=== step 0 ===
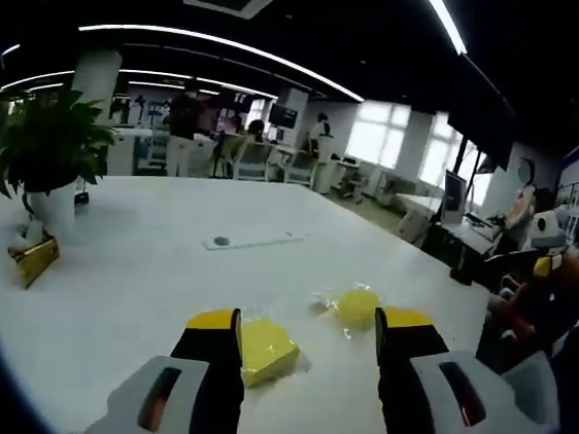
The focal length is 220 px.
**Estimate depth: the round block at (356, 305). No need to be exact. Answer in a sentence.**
The camera is 35 centimeters from the round block at (356, 305).

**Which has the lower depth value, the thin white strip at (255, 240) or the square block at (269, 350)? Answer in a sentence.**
That's the square block.

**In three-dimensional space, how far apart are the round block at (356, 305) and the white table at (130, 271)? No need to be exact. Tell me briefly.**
43 centimeters

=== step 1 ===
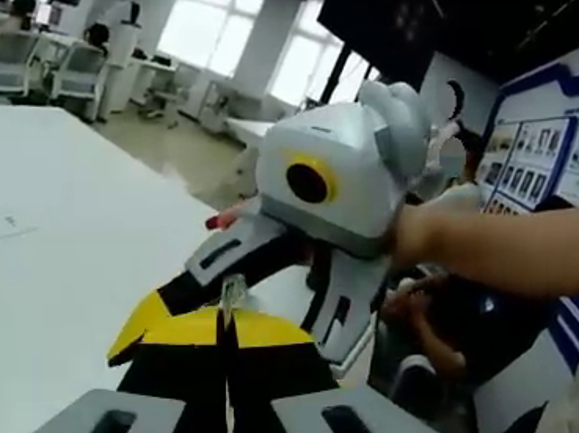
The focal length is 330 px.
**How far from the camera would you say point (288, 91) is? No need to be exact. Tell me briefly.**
Somewhere near 468 centimeters.

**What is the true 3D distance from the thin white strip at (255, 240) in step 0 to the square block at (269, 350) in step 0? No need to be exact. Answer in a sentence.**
It's about 36 centimeters.

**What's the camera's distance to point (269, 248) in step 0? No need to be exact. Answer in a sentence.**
I'd say 56 centimeters.

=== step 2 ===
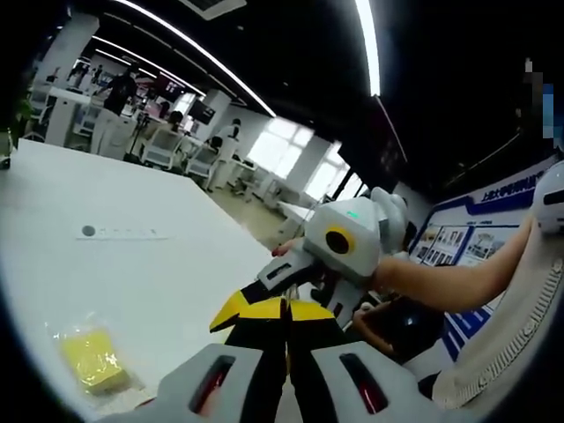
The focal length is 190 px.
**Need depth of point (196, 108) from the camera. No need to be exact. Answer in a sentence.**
The camera is 283 centimeters from point (196, 108).

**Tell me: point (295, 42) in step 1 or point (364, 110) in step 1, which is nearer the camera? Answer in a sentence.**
I'd say point (364, 110) in step 1.

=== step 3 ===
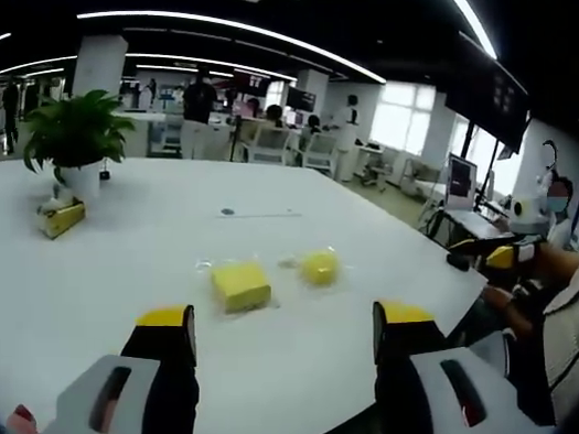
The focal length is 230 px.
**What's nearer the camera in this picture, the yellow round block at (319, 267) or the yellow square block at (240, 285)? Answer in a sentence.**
The yellow square block sits closer.

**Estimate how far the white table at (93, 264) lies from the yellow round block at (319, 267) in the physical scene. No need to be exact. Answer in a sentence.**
It comes to 46 centimeters.

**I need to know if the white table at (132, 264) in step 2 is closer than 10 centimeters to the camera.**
No

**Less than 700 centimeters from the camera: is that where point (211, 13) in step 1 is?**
Yes

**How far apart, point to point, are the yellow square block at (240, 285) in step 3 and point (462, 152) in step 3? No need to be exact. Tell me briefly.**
111 centimeters

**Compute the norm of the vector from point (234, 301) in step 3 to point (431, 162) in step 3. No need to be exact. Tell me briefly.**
approx 524 centimeters

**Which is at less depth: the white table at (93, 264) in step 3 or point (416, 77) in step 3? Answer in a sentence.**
The white table at (93, 264) in step 3 is the nearer one.

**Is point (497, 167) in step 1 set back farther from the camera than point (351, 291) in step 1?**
Yes

